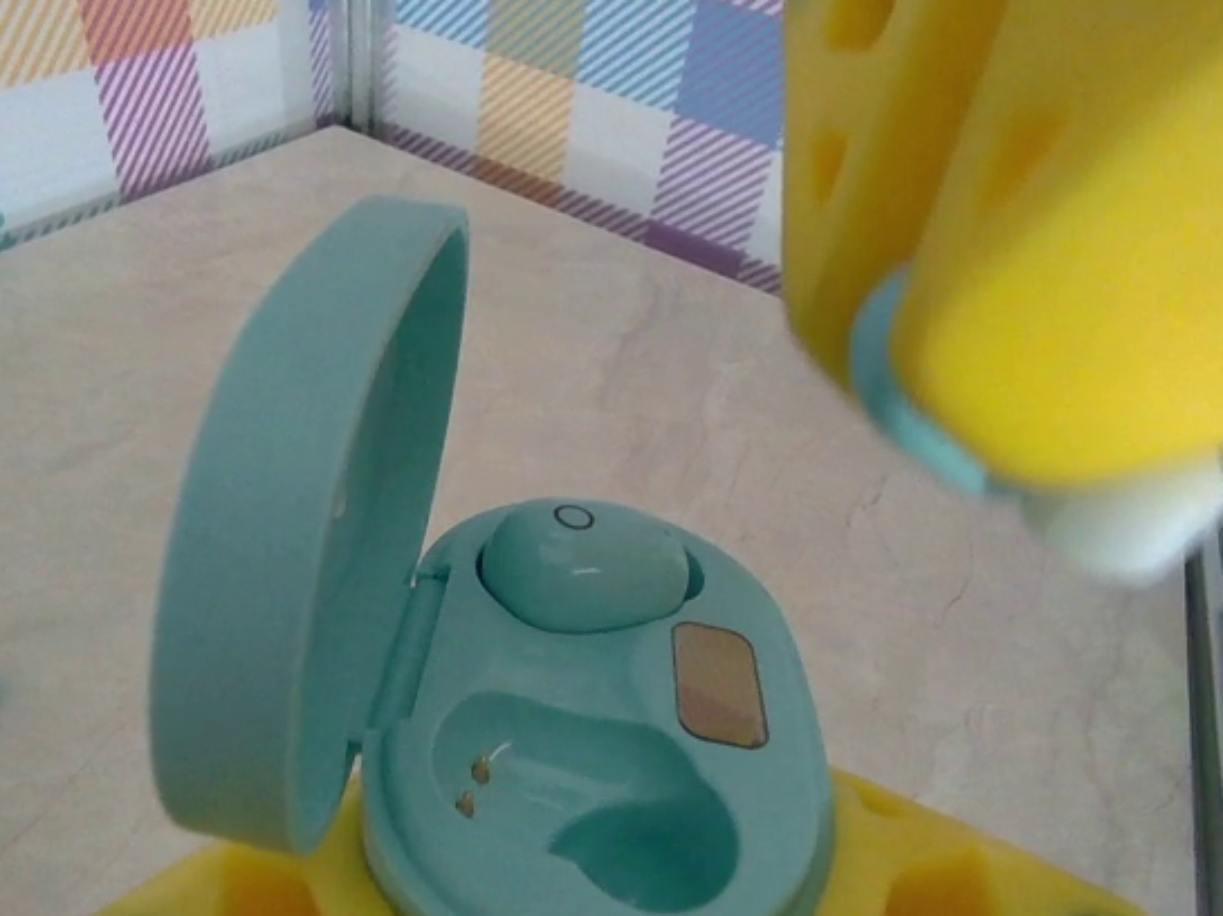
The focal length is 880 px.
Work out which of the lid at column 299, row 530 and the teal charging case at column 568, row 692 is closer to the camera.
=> The lid
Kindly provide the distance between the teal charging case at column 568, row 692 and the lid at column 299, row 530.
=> ~3.4 cm
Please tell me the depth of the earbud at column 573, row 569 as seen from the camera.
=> ~8.4 cm
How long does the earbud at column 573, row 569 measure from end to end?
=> ~2.1 cm
